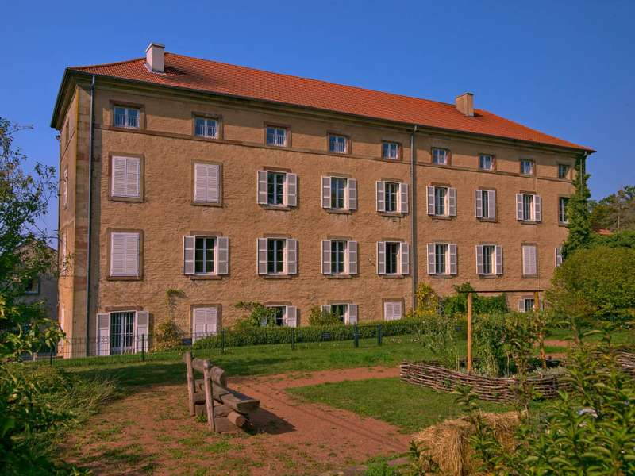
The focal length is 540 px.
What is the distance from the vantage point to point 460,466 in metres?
5.45

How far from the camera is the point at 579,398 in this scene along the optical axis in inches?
133

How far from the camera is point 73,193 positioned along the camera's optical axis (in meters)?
18.7

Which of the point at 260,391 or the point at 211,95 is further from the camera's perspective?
the point at 211,95

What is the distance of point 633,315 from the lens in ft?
11.0

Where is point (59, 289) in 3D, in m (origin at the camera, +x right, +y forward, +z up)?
(-10.77, 22.52, -2.17)

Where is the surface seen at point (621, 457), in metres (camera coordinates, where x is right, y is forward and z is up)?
(1.47, 2.62, -1.07)

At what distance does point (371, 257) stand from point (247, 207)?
20.2 feet

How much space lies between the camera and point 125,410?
9133 mm

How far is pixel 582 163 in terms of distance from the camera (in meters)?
30.3

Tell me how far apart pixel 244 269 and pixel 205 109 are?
6350mm

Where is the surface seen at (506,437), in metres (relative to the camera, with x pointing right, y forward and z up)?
(2.03, 5.83, -2.15)

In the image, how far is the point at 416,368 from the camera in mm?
11156

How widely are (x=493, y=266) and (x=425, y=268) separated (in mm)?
4485

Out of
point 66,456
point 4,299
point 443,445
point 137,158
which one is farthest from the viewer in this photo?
point 137,158

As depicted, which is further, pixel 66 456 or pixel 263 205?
pixel 263 205

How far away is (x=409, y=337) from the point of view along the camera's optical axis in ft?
67.9

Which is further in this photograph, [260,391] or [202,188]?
[202,188]

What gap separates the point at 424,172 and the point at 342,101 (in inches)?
200

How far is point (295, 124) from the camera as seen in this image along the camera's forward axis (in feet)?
74.0

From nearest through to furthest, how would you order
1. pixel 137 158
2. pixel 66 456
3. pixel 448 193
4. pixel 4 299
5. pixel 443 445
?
pixel 4 299 → pixel 443 445 → pixel 66 456 → pixel 137 158 → pixel 448 193

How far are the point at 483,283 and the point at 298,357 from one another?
14.4 m

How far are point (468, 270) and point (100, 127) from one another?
58.1 ft
